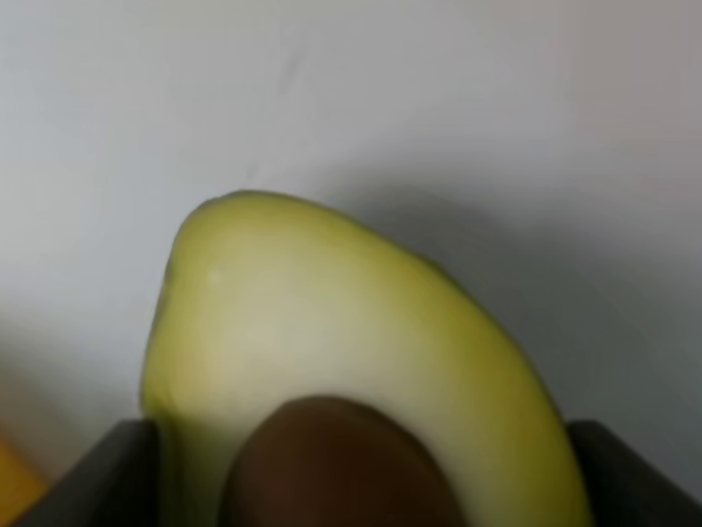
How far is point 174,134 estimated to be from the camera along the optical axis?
0.476 feet

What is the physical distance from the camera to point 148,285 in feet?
0.490

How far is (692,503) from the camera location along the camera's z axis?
0.096 m

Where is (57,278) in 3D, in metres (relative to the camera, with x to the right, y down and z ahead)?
(-0.057, 0.003, 0.150)

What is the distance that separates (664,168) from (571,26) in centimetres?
3.1

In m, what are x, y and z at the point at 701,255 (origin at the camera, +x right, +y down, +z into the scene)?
(0.063, -0.001, 0.144)

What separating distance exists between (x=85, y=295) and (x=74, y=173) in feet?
0.078

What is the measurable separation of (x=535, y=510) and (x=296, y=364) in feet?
0.109

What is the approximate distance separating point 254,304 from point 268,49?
0.061 m

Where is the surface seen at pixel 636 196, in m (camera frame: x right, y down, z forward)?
(0.052, -0.012, 0.144)

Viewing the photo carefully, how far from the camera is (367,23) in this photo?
14.0 cm

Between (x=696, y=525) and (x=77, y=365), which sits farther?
(x=77, y=365)

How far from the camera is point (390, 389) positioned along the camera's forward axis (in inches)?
3.74

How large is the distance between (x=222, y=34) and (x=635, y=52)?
75 millimetres

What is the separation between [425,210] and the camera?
143mm

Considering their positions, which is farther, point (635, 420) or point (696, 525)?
point (635, 420)

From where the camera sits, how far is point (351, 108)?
0.463 feet

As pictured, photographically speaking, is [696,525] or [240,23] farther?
[240,23]

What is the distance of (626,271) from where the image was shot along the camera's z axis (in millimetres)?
145

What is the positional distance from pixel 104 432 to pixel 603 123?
0.364 feet

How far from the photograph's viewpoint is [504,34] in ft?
0.463
